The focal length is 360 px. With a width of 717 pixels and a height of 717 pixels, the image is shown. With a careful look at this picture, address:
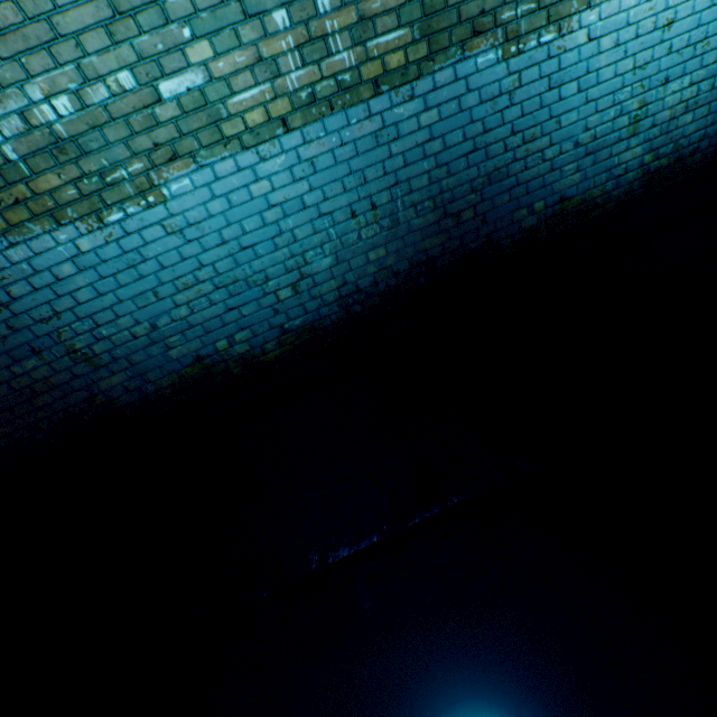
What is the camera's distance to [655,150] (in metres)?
3.06

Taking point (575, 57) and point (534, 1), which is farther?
point (575, 57)

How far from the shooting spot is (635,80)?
2732 mm

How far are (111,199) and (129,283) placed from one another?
54cm

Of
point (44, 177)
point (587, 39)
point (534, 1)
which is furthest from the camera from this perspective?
point (587, 39)

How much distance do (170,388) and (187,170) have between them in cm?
166

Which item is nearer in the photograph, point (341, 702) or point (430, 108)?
point (341, 702)

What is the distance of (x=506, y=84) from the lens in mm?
2514

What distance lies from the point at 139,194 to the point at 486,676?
3.25m

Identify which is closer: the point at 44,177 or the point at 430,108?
the point at 44,177

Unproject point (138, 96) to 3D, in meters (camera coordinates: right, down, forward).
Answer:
(-1.25, -1.49, 2.04)

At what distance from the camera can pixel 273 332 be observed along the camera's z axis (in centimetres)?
296

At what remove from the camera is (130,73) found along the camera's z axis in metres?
1.97

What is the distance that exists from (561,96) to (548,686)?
3.60m

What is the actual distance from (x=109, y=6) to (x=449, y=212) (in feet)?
7.64

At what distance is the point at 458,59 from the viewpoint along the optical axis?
2.37 metres

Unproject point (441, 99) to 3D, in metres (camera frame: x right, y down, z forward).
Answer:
(0.57, -1.77, 2.45)

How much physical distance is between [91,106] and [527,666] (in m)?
3.63

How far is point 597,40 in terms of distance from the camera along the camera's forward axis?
2529 mm

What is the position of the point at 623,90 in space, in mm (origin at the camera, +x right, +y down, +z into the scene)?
(2028, -2054, 2744)

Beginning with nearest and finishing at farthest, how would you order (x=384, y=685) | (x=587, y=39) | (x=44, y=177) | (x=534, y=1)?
(x=384, y=685), (x=44, y=177), (x=534, y=1), (x=587, y=39)

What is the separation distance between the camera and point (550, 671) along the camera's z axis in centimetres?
160

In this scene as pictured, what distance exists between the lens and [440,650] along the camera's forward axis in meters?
1.79
